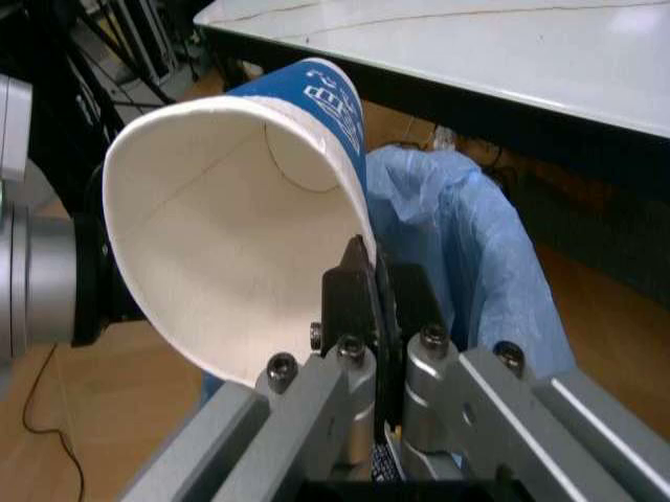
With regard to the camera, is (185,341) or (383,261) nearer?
(383,261)

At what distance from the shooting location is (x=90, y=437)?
1174mm

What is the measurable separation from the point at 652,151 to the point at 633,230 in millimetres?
927

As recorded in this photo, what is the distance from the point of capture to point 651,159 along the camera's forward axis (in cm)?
20.1

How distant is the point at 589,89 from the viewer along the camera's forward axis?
217 mm

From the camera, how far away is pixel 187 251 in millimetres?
163

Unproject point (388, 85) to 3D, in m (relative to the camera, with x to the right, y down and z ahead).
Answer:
(0.059, -0.125, 0.340)

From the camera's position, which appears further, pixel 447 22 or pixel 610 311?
pixel 610 311

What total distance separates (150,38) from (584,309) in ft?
10.35

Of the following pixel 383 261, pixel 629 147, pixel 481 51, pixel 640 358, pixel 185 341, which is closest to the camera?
pixel 383 261

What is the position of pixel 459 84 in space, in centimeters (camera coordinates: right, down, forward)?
(10.4, -10.1, 27.3)

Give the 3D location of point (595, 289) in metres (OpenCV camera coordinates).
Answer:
(0.756, 0.083, 0.952)

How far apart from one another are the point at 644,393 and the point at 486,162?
750 millimetres

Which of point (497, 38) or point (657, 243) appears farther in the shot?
point (657, 243)

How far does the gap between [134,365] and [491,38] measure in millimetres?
1425

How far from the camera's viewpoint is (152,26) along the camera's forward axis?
105.54 inches

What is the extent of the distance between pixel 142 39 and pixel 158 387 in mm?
2412

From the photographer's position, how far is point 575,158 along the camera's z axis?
9.47 inches

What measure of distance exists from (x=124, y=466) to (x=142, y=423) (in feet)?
0.35

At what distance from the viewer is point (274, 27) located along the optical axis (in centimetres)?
48.3

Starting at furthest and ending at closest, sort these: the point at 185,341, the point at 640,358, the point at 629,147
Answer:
the point at 640,358 > the point at 629,147 > the point at 185,341

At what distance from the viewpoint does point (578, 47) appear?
24.2cm

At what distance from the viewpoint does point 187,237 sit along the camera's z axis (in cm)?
16.2
